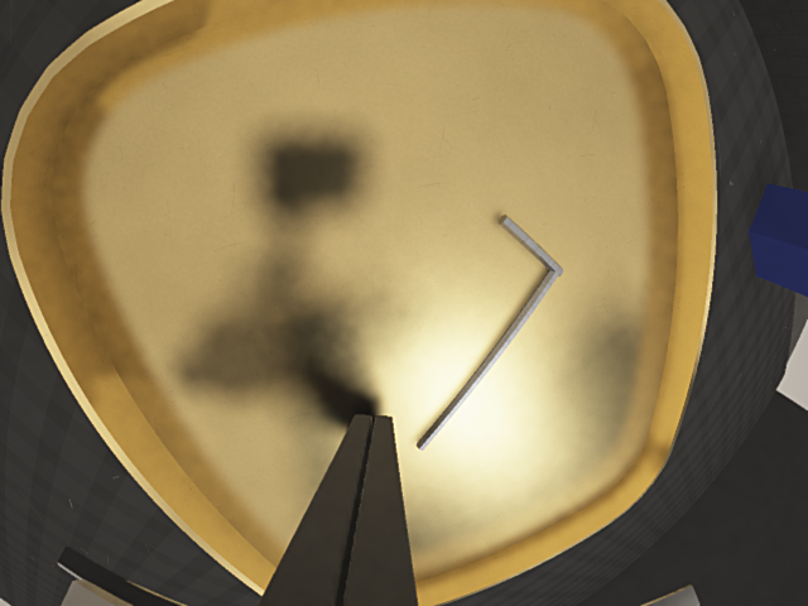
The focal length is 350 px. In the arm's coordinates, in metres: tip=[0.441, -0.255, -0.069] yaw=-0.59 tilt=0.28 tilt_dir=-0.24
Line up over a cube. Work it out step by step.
Cube: at (782, 237)
Going straight down, the gripper lands at: (373, 422)
Error right in the picture ≈ 0.216 m
Error up in the picture ≈ 0.064 m
Picture right, in the arm's axes = (cos(yaw), sin(yaw)) = (cos(-0.59), sin(-0.59)) = (0.831, -0.556)
Picture up, in the arm's axes = (-sin(yaw), cos(yaw)) = (0.556, 0.831)
Move = error right × picture right + error up × picture up = 0.216 × (0.831, -0.556) + 0.064 × (0.556, 0.831) = (0.215, -0.067) m
New position = tip + move = (0.441, -0.255) + (0.215, -0.067) = (0.656, -0.322) m
Distance to move = √(0.215² + (-0.067)²) = 0.225 m
Lined up to begin with (within 0.02 m)? 0.225 ≥ 0.02, so no
